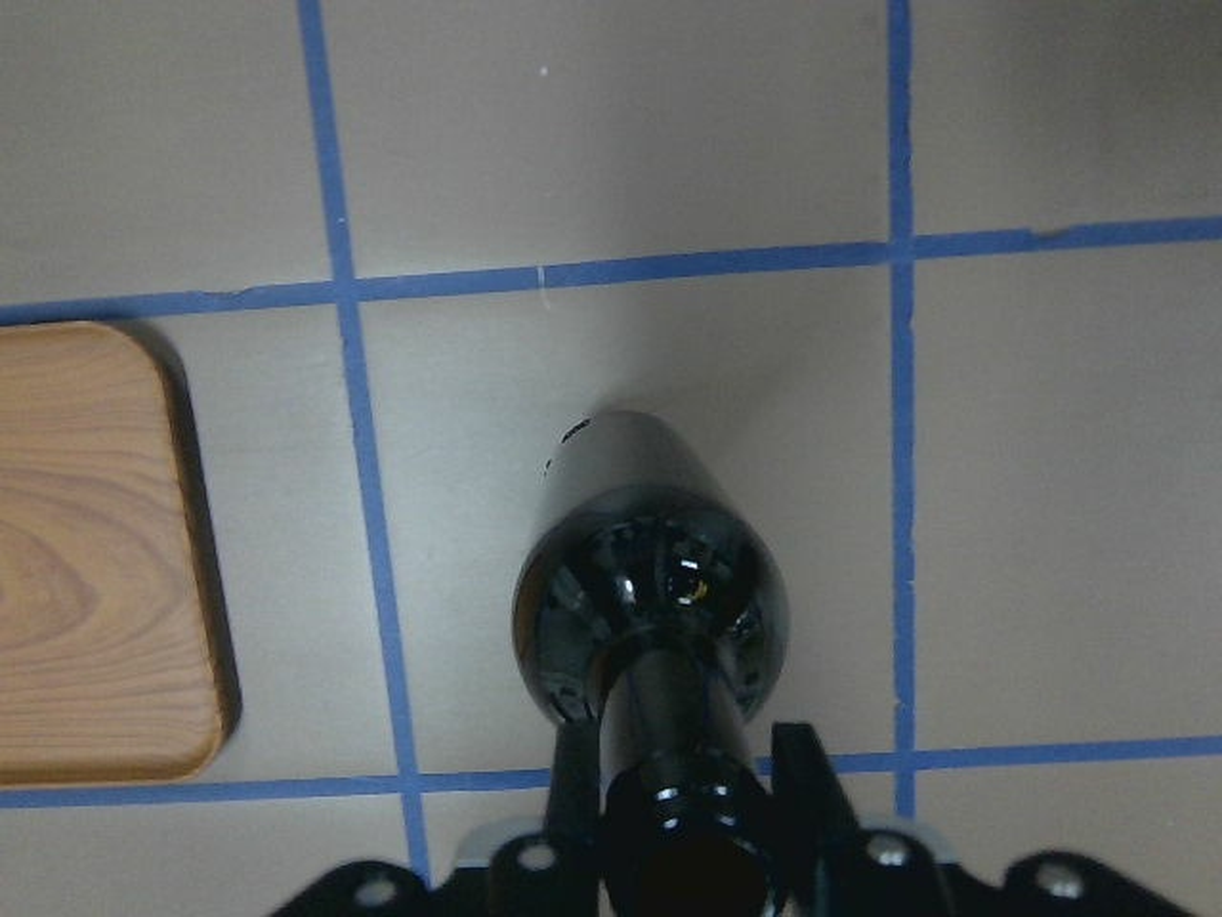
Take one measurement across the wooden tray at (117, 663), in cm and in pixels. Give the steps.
True size ~ 22.4 cm
Edges: (118, 331), (118, 780)
Size in pixels = 780 - 331 = 449 px
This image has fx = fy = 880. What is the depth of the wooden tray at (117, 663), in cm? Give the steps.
Depth = focal length * true size / size in pixels = 880 * 22.4 / 449 = 43.9 cm
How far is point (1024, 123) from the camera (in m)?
0.365
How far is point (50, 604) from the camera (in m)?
0.422
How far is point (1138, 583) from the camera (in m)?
0.402
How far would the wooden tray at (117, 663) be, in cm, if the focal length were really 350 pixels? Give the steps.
Depth = focal length * true size / size in pixels = 350 * 22.4 / 449 = 17.5 cm
